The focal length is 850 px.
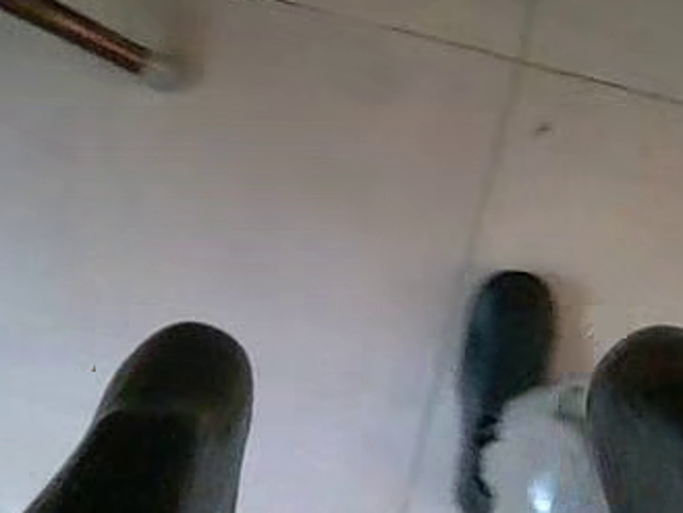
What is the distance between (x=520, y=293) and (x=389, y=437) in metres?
0.146

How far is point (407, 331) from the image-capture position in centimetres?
63.3

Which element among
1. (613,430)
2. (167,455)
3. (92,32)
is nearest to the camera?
(167,455)

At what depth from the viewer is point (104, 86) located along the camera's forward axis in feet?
2.094

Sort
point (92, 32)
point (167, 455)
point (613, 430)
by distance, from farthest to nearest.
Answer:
point (92, 32)
point (613, 430)
point (167, 455)

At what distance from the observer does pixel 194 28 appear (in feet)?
2.085

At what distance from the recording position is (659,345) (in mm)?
98

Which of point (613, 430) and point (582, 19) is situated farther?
point (582, 19)

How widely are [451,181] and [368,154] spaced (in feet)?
0.211

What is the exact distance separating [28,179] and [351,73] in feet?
0.832

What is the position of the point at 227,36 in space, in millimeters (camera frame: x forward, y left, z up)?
(635, 83, 159)

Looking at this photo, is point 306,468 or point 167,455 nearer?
point 167,455

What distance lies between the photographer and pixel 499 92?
0.630 metres

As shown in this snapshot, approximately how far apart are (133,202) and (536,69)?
312 millimetres

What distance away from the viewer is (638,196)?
0.625 m

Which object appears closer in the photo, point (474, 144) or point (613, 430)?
point (613, 430)

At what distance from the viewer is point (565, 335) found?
62.9 centimetres

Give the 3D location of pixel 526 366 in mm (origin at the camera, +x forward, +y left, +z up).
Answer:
(587, -130, -77)

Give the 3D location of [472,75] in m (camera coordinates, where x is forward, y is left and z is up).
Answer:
(0.630, -0.096, 0.132)

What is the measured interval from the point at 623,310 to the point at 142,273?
1.184 ft

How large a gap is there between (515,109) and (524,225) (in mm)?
85

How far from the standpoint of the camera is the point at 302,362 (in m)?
0.636

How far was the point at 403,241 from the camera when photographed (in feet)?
2.074
